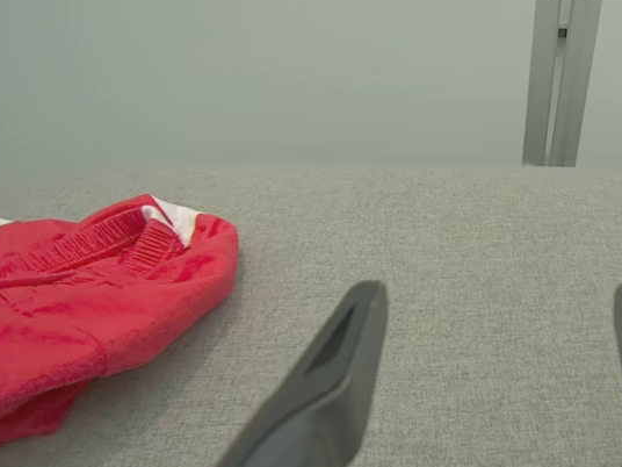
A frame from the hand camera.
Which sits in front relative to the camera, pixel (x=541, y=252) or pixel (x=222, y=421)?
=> Pixel (x=222, y=421).
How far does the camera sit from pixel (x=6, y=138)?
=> 90.5 centimetres.
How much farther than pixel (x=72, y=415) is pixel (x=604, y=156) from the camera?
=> 47.2 centimetres.
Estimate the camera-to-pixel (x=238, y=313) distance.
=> 31.3 centimetres.
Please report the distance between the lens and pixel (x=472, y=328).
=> 27.6 centimetres.
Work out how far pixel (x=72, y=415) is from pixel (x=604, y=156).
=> 72.0 centimetres.
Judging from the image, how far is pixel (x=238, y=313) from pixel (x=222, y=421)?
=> 7.0 centimetres.
